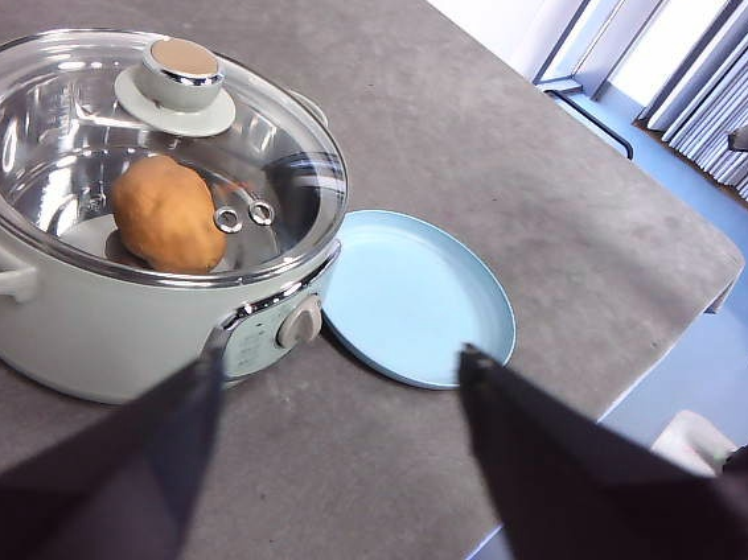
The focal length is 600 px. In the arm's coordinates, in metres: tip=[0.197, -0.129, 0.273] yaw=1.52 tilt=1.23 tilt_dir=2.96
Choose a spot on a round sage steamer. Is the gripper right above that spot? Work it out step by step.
Round sage steamer: at (83, 324)
Spot straight below the gripper: below the image
Gap right in the image ≈ -0.086 m
Gap up in the image ≈ 0.127 m
Image right, in the arm's axes = (cos(yaw), sin(yaw)) = (cos(1.52), sin(1.52)) = (0.051, 0.999)
Image up, in the arm's axes = (-sin(yaw), cos(yaw)) = (-0.999, 0.051)
Move = gap right · image right + gap up · image up = -0.086 · (0.051, 0.999) + 0.127 · (-0.999, 0.051) = (-0.131, -0.079) m
New position = tip + move = (0.197, -0.129) + (-0.131, -0.079) = (0.066, -0.208) m
Length of the move = √((-0.131)² + (-0.079)²) = 0.153 m
Lined up (within 0.02 m)? 0.153 ≥ 0.02, so no
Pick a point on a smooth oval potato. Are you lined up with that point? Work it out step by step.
Smooth oval potato: at (168, 214)
Spot straight below the gripper: below the image
Gap right in the image ≈ -0.062 m
Gap up in the image ≈ 0.218 m
Image right, in the arm's axes = (cos(yaw), sin(yaw)) = (cos(1.52), sin(1.52)) = (0.051, 0.999)
Image up, in the arm's axes = (-sin(yaw), cos(yaw)) = (-0.999, 0.051)
Move = gap right · image right + gap up · image up = -0.062 · (0.051, 0.999) + 0.218 · (-0.999, 0.051) = (-0.221, -0.051) m
New position = tip + move = (0.197, -0.129) + (-0.221, -0.051) = (-0.024, -0.180) m
Length of the move = √((-0.221)² + (-0.051)²) = 0.227 m
Lined up (within 0.02 m)? 0.227 ≥ 0.02, so no
